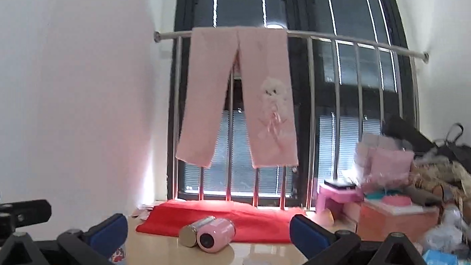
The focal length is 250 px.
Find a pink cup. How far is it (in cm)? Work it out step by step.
Location: (215, 235)
Opposite edges: (209, 222), (223, 247)
Size in pixels = √((223 - 209)² + (247 - 222)²) = 29 px
True size ≈ 8.0 cm
Depth = focal length · true size / size in pixels = 250 · 8.0 / 29 = 69.0 cm
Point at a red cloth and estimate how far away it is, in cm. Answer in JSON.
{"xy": [261, 226], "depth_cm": 86.9}
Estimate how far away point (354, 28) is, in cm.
115.2
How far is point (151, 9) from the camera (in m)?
1.07
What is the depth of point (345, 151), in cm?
110.0
